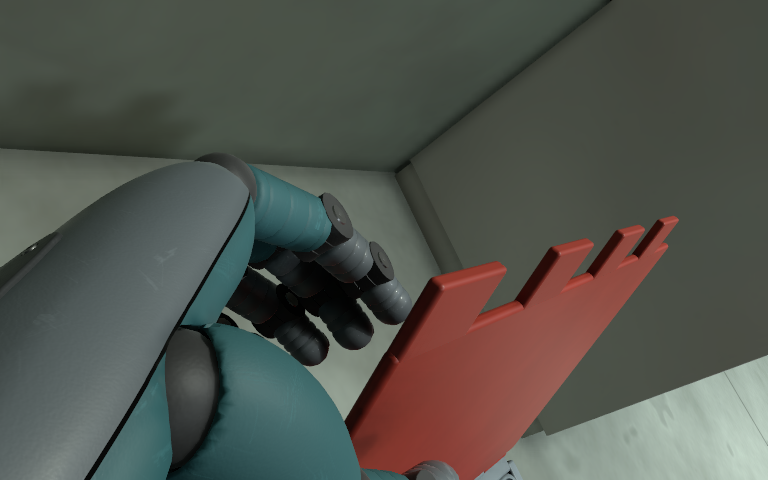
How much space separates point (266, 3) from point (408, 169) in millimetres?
481

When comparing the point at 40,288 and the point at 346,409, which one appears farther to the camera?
the point at 346,409

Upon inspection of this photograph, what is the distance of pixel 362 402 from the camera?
0.166m

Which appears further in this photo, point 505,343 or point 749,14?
point 749,14

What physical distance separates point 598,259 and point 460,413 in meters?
0.095

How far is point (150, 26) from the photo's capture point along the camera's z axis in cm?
48.2

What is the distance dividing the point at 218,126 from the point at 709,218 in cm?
55.9

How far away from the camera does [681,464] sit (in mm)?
1205

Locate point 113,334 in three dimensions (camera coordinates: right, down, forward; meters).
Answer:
(-0.038, 0.013, 0.086)

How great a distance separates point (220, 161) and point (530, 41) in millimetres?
712

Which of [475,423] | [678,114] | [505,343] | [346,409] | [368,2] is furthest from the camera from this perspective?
[678,114]

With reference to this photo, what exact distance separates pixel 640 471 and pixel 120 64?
40.47 inches

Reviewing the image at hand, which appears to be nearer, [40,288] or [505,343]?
[40,288]

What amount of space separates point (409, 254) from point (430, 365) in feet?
2.368

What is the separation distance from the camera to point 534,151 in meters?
0.833

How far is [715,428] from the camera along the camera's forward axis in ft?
4.716

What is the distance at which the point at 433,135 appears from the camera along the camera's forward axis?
0.919 metres

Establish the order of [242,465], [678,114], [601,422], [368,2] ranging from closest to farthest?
1. [242,465]
2. [368,2]
3. [678,114]
4. [601,422]

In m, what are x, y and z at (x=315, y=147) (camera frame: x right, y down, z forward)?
(-0.088, -0.119, 0.791)

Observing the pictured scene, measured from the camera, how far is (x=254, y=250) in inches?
7.08

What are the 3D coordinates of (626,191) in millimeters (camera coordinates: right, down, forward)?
(300, -60, 761)

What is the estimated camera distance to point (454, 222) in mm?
915

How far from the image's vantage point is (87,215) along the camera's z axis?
112 millimetres
